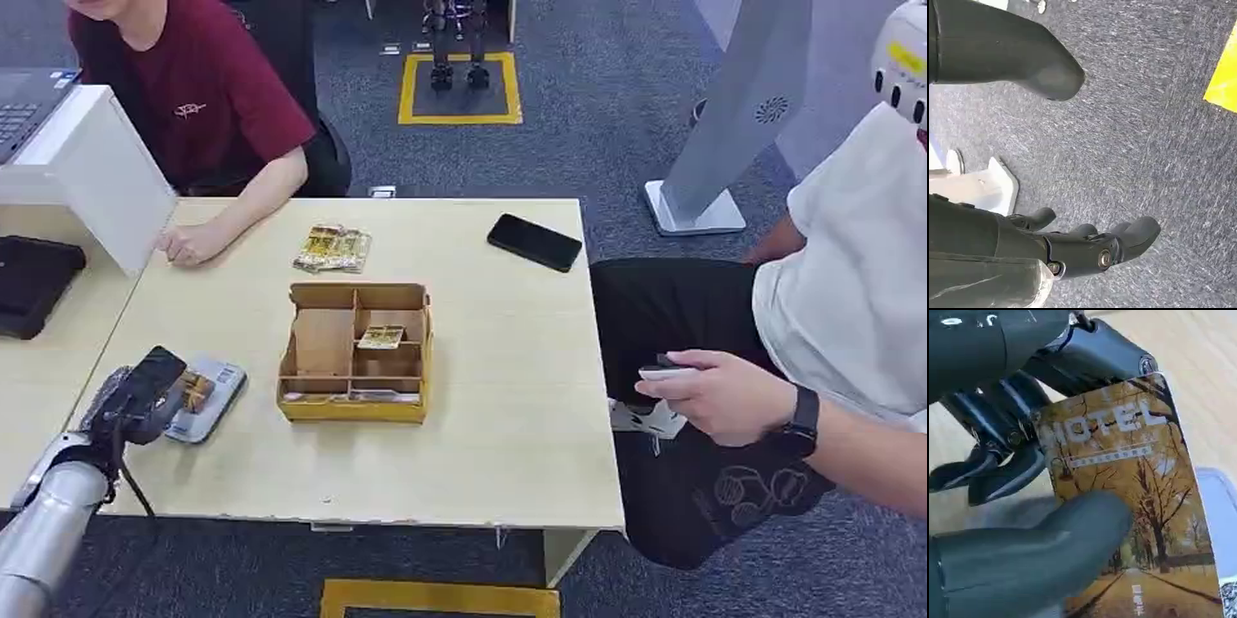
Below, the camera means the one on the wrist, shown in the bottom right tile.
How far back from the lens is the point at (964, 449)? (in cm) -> 18.1
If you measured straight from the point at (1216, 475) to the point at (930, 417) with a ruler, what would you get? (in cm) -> 14.7
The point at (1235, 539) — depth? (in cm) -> 14.7
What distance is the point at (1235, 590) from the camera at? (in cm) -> 13.4
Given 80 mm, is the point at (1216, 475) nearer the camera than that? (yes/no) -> no
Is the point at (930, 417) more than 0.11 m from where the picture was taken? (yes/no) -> yes
